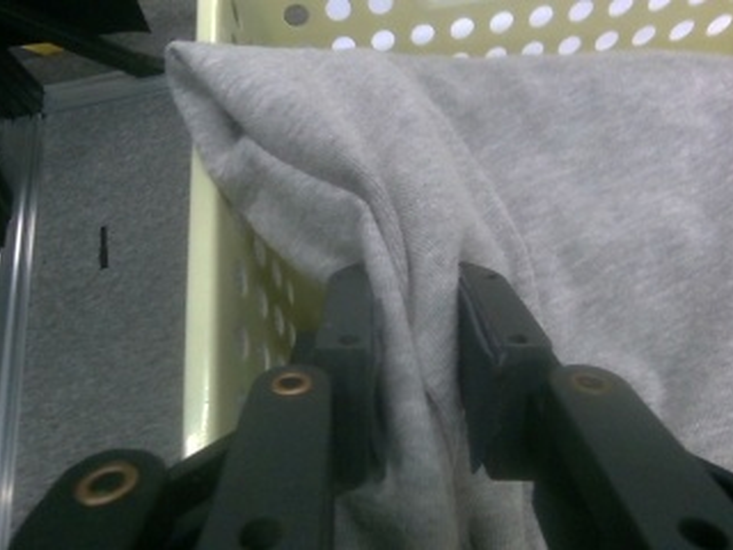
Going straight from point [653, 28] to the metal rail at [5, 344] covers 1053 mm.
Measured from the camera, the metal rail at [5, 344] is 882 mm away.
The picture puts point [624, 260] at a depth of 144 mm.
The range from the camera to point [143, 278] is 912 mm.
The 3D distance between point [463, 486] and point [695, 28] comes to 202 mm.
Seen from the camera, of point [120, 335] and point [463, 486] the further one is point [120, 335].
